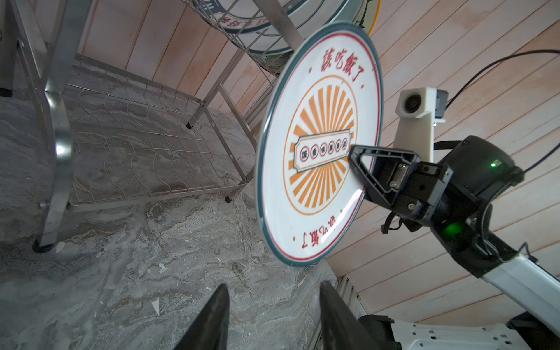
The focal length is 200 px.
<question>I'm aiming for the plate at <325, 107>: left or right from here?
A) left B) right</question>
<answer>B)</answer>
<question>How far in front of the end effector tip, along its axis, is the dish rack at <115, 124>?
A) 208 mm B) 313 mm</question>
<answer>B)</answer>
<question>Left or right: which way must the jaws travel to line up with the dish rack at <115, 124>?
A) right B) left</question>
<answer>B)</answer>
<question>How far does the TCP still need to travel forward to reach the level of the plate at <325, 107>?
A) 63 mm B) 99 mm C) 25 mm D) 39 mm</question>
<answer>B)</answer>
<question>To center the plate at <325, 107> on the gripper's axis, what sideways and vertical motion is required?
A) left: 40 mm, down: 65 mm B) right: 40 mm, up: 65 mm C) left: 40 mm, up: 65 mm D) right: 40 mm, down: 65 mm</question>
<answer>B)</answer>
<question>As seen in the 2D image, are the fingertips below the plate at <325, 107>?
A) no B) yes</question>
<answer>B)</answer>
